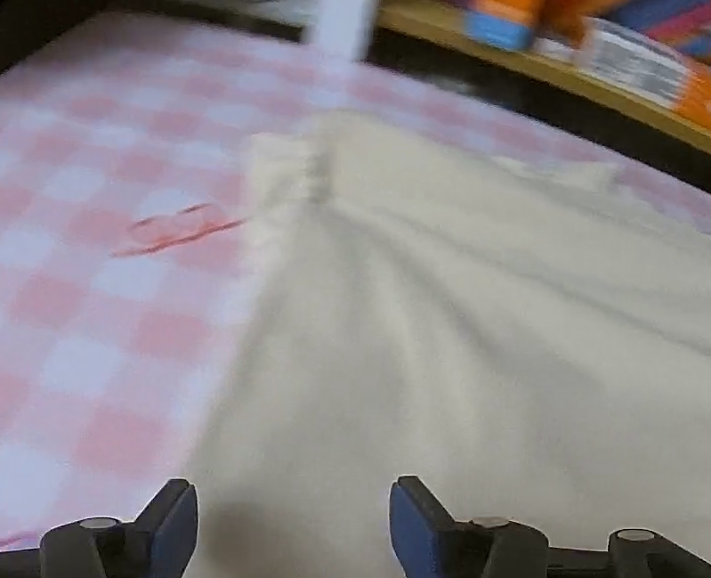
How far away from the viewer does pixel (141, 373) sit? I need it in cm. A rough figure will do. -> approximately 23 centimetres
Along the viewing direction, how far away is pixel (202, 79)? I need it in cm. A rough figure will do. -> approximately 41 centimetres
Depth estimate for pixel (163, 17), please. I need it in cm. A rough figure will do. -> approximately 48 centimetres
